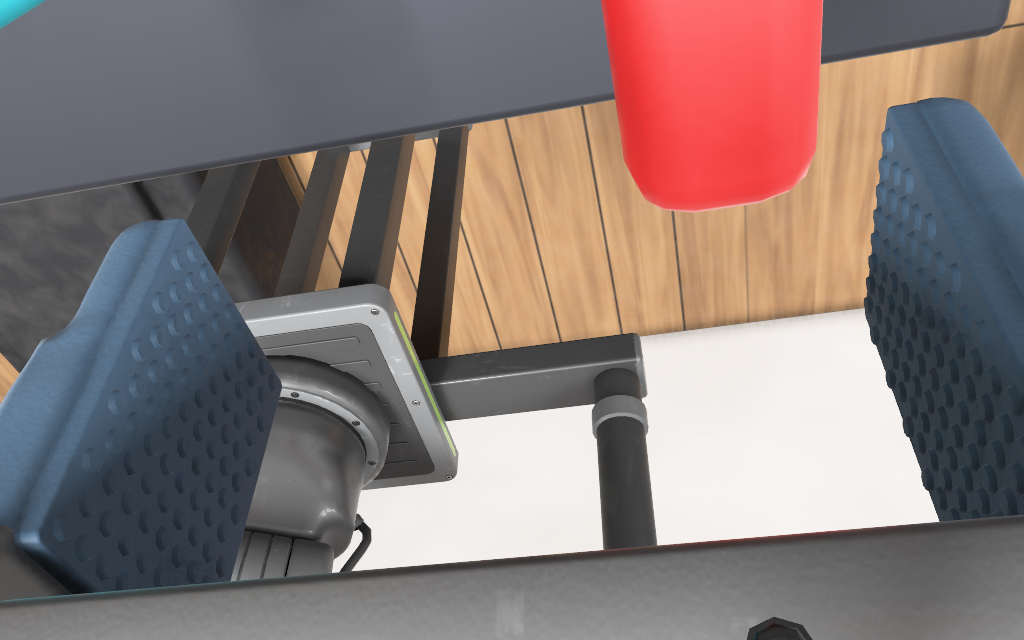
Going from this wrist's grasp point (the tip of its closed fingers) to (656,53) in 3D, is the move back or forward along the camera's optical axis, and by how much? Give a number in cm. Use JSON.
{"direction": "forward", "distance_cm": 10.6}

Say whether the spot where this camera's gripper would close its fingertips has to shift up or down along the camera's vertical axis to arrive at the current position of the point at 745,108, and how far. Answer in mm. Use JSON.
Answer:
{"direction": "up", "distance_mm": 51}

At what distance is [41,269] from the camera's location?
1.306 m

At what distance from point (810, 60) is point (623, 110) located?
53mm

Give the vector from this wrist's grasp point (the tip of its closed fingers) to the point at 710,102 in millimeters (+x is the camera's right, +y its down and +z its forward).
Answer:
(51, -52, 114)

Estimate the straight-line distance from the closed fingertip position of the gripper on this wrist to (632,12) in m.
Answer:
0.127

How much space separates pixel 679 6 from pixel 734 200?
0.224 ft

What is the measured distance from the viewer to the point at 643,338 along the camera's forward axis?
1850 mm

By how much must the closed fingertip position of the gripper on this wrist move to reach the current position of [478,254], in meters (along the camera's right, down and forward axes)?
(-0.068, -0.118, 1.576)

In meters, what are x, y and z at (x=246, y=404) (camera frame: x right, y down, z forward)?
(-0.041, 0.013, 0.137)

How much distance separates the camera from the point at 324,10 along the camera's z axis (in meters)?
0.450

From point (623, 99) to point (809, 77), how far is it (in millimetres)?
52

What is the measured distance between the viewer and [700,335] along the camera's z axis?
1.823 m

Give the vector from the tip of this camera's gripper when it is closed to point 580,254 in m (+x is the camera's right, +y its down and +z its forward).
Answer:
(0.128, -0.118, 1.571)

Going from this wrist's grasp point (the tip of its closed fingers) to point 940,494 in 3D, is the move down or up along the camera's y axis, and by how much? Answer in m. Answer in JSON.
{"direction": "down", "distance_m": 0.029}

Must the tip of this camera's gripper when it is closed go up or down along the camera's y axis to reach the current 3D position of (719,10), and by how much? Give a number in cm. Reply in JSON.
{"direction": "up", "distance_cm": 7.1}

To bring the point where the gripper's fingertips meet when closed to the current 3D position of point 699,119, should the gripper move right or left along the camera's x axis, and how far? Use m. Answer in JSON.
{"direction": "right", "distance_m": 0.049}

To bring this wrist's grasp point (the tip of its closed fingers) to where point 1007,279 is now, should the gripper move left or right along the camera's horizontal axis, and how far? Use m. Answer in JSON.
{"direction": "right", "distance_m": 0.045}

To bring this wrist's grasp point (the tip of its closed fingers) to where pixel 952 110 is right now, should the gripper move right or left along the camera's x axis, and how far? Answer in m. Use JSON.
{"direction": "right", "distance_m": 0.049}

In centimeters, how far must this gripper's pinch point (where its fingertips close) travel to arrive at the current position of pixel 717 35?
13.0
